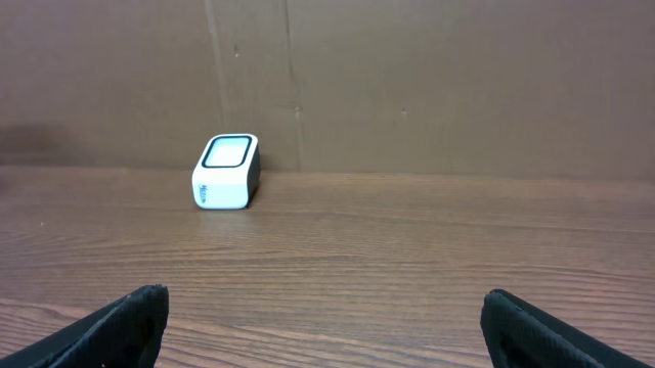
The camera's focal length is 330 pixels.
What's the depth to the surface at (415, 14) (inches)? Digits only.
19.9
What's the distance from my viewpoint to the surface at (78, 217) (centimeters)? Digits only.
53.2
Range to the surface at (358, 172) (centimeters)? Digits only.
63.0
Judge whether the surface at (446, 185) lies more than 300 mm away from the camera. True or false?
true
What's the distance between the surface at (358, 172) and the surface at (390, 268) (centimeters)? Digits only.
27.6
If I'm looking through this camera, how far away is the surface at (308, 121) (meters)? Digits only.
0.608
